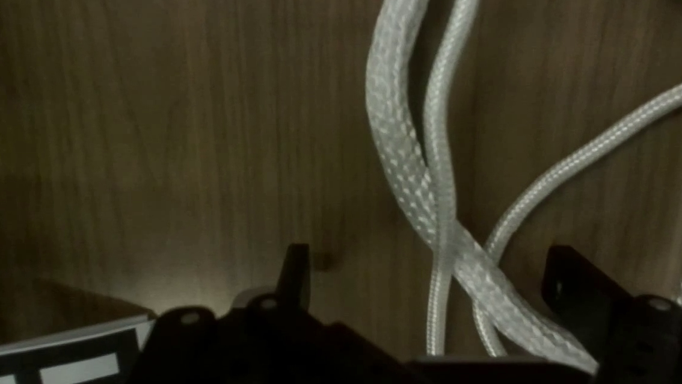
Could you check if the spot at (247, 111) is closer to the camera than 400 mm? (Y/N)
Y
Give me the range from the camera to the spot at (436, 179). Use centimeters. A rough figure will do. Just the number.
15
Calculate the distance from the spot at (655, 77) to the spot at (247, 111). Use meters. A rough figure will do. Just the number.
0.14
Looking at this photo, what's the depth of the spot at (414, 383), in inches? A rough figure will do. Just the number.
3
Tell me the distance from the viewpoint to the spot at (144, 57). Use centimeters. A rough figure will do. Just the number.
16
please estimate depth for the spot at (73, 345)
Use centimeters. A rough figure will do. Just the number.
17
